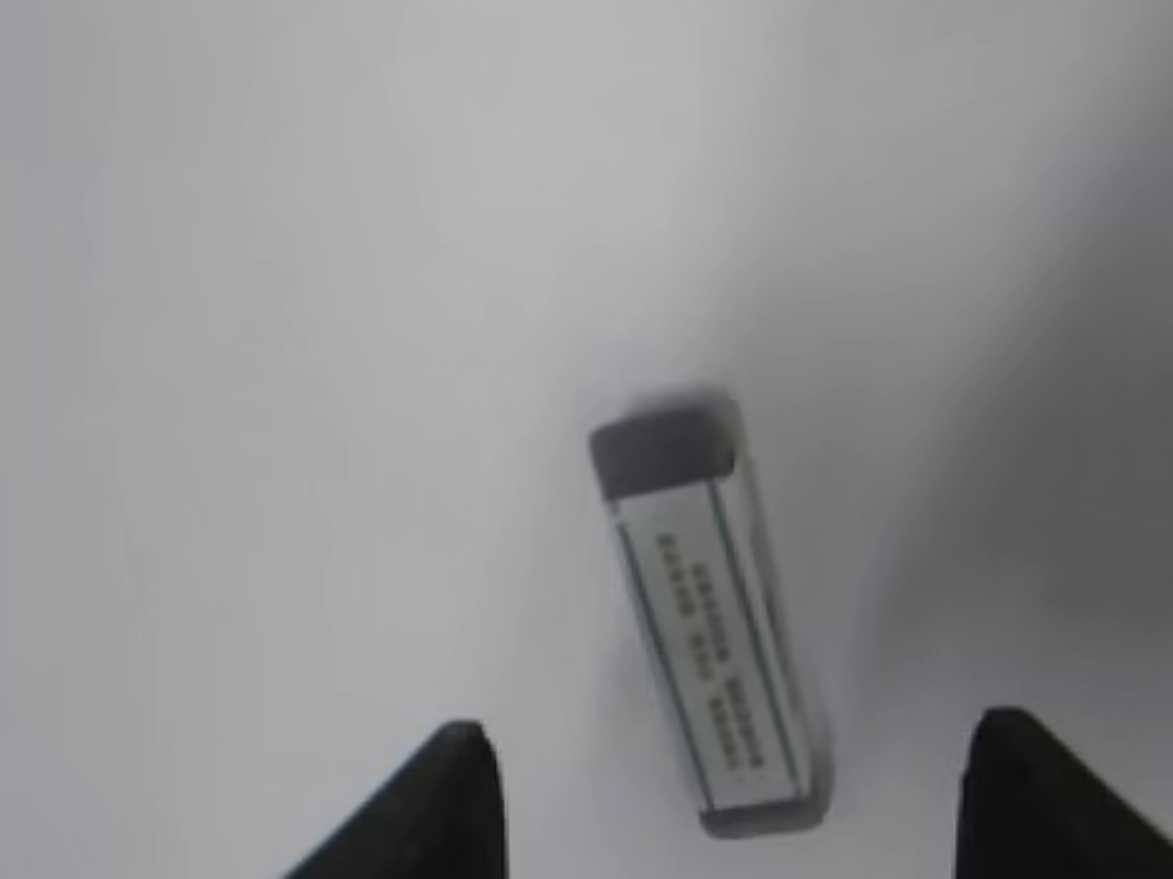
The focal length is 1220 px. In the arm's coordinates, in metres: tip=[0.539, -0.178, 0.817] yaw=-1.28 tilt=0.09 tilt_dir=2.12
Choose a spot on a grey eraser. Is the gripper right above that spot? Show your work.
Grey eraser: pixel (705, 628)
Going straight down, the gripper lands at: (750, 659)
Offset right in the picture ~ -0.005 m
Offset up in the picture ~ 0.004 m
Picture right, in the arm's axes = (cos(yaw), sin(yaw)) = (cos(-1.28), sin(-1.28)) = (0.287, -0.958)
Picture up, in the arm's axes = (-sin(yaw), cos(yaw)) = (0.958, 0.287)
Move = offset right * picture right + offset up * picture up = -0.005 * (0.287, -0.958) + 0.004 * (0.958, 0.287) = (0.002, 0.006) m
New position = tip + move = (0.539, -0.178) + (0.002, 0.006) = (0.541, -0.172) m
Length of the move = sqrt(0.002**2 + 0.006**2) = 0.006 m
Lined up (within 0.02 m)? 0.006 < 0.02, so yes
